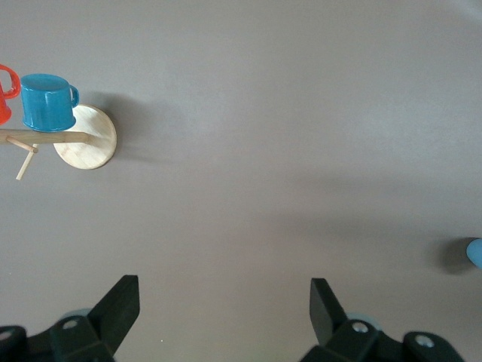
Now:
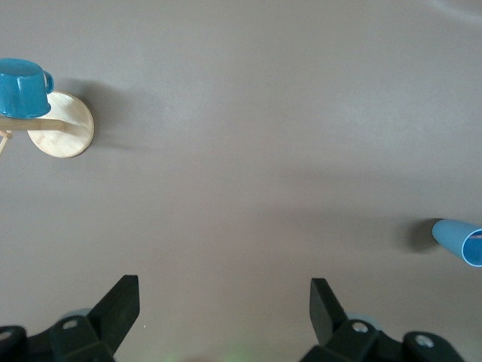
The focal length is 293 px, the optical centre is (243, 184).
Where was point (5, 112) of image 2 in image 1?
[33, 126]
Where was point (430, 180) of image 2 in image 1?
[464, 196]
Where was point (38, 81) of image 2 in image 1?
[64, 95]
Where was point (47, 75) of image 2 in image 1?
[73, 89]
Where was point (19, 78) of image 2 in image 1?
[46, 93]
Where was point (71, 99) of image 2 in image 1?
[95, 112]
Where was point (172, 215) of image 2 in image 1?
[192, 228]
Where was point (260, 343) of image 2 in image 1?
out of view
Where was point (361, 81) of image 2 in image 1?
[389, 92]
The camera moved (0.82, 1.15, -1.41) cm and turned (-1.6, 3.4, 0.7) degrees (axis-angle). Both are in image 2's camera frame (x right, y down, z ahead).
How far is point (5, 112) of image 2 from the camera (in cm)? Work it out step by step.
In image 1: (33, 126)
Lens distortion: small
Without the rotation = (33, 126) rotated by (1.6, -3.4, -0.7) degrees = (3, 117)
Shift in y = 117 - 112 = 5 px, too small to triangulate
Estimated depth ≈ 43.4 cm
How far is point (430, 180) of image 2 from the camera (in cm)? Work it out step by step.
In image 1: (464, 196)
Lens distortion: small
Without the rotation = (464, 196) rotated by (1.6, -3.4, -0.7) degrees = (438, 185)
Shift in x = 438 - 430 = 8 px, too small to triangulate
Estimated depth ≈ 63.6 cm
